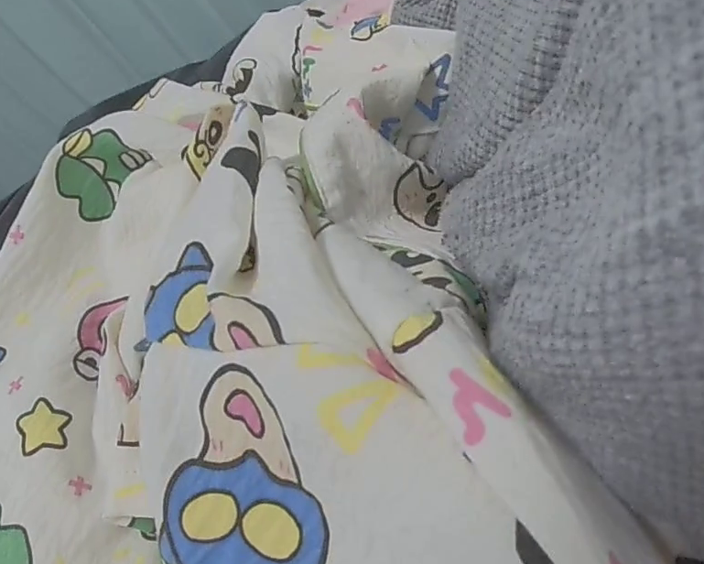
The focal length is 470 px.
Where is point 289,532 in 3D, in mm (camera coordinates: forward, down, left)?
(87, 49, 14)

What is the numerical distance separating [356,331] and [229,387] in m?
0.031

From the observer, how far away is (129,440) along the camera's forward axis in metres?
0.158

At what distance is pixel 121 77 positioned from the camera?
4.626 feet

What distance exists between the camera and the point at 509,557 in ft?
0.204

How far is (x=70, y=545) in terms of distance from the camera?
0.447 ft

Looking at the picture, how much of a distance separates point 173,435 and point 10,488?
0.330 ft

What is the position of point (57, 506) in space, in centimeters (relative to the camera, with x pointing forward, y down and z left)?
(14.3, 7.3, 10.6)

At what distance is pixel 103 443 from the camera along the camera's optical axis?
0.521 ft

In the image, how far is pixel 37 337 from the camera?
184mm

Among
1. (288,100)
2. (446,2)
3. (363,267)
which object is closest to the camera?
(363,267)

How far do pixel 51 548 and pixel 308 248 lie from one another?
13.7cm

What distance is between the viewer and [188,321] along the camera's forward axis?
0.356 ft

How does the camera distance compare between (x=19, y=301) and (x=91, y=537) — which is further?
(x=19, y=301)

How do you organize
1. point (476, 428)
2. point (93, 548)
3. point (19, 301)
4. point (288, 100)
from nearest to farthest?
point (476, 428) < point (93, 548) < point (19, 301) < point (288, 100)

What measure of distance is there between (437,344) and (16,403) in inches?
6.92

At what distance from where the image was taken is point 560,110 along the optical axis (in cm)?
8.0

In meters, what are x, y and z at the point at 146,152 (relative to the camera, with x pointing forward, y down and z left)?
(0.205, -0.058, 0.091)

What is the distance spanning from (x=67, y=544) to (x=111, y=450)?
0.036m

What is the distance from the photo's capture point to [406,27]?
0.181 meters

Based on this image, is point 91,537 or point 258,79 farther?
point 258,79

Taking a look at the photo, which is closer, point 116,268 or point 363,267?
point 363,267
